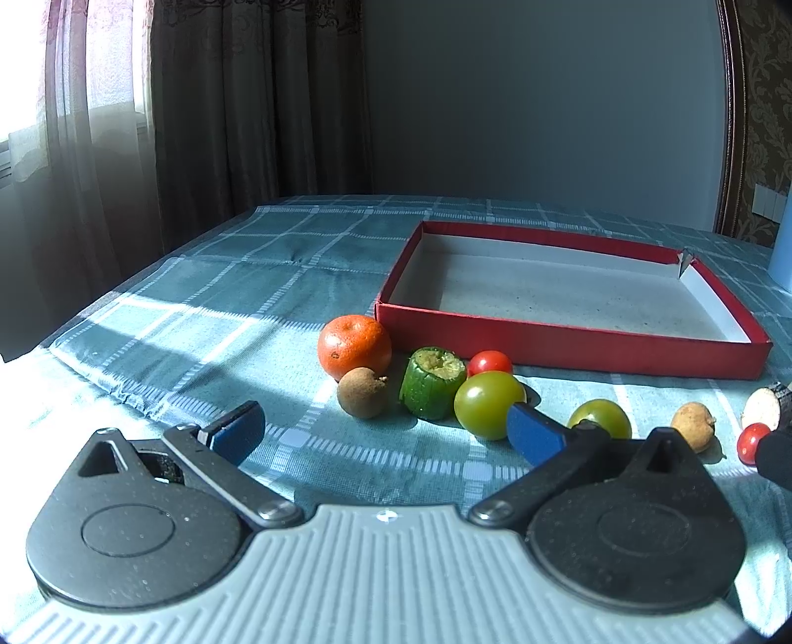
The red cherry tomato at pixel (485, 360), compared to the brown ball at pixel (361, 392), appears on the right side in the image.
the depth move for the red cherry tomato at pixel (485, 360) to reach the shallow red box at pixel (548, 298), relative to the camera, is farther
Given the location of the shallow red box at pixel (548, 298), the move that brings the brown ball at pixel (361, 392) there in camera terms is 15.3 centimetres right, 5.4 centimetres up and 11.5 centimetres forward.
